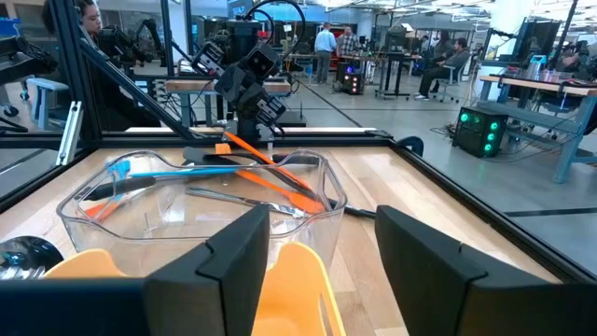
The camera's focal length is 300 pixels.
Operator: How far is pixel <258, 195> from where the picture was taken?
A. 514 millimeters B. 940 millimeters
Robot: A.
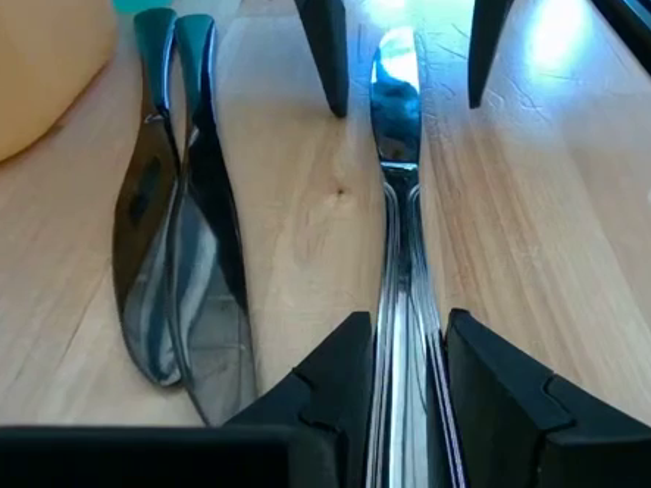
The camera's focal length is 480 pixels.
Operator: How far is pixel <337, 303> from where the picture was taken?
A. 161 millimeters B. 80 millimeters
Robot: A.
